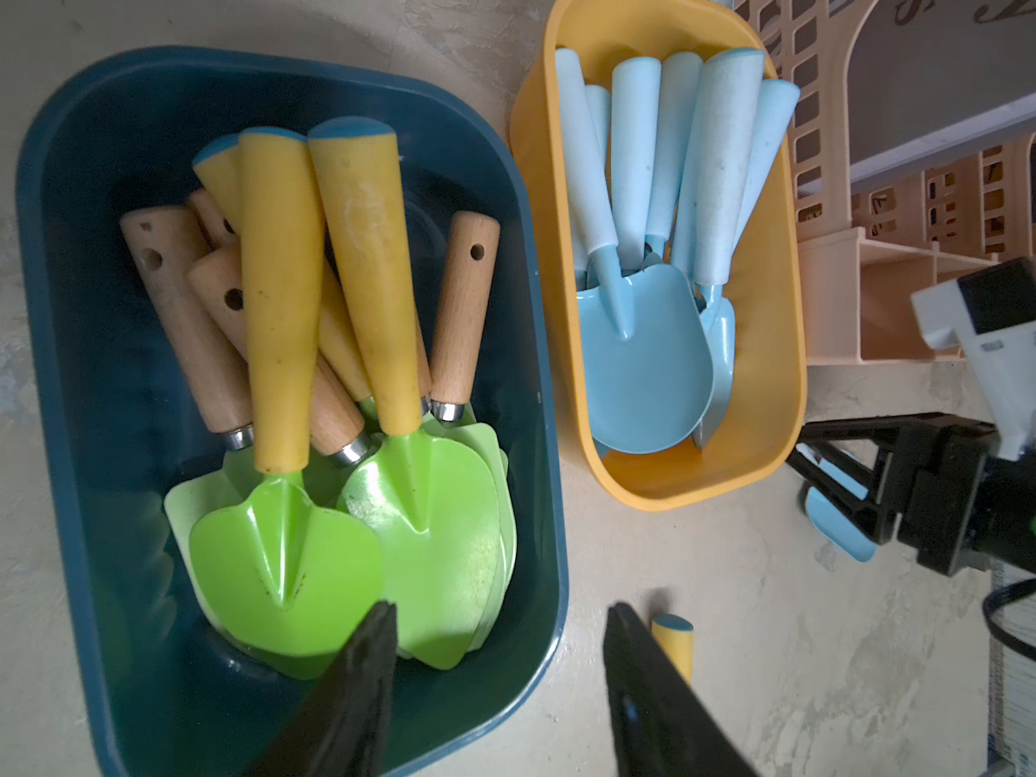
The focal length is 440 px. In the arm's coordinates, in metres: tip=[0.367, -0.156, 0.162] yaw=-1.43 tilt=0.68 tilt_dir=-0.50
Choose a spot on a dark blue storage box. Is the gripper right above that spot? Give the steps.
Dark blue storage box: pixel (67, 376)
Going straight down, the gripper lands at: (405, 516)
Gap right in the picture ≈ -0.105 m
Gap up in the picture ≈ 0.053 m
Picture right, in the arm's axes = (cos(yaw), sin(yaw)) = (cos(-1.43), sin(-1.43)) = (0.140, -0.990)
Picture up, in the arm's axes = (-sin(yaw), cos(yaw)) = (0.990, 0.140)
Move = gap right × picture right + gap up × picture up = -0.105 × (0.140, -0.990) + 0.053 × (0.990, 0.140) = (0.038, 0.111) m
New position = tip + move = (0.367, -0.156) + (0.038, 0.111) = (0.405, -0.045) m
Distance to move = √(0.038² + 0.111²) = 0.117 m
Lined up (within 0.02 m)? 0.117 ≥ 0.02, so no
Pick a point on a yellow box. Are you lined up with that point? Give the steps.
Yellow box: pixel (779, 376)
Going straight down, the gripper lands at: (405, 516)
Gap right in the picture ≈ 0.219 m
Gap up in the picture ≈ 0.060 m
Picture right, in the arm's axes = (cos(yaw), sin(yaw)) = (cos(-1.43), sin(-1.43)) = (0.140, -0.990)
Picture up, in the arm's axes = (-sin(yaw), cos(yaw)) = (0.990, 0.140)
Move = gap right × picture right + gap up × picture up = 0.219 × (0.140, -0.990) + 0.060 × (0.990, 0.140) = (0.090, -0.208) m
New position = tip + move = (0.367, -0.156) + (0.090, -0.208) = (0.457, -0.364) m
Distance to move = √(0.090² + (-0.208)²) = 0.227 m
Lined up (within 0.02 m)? 0.227 ≥ 0.02, so no
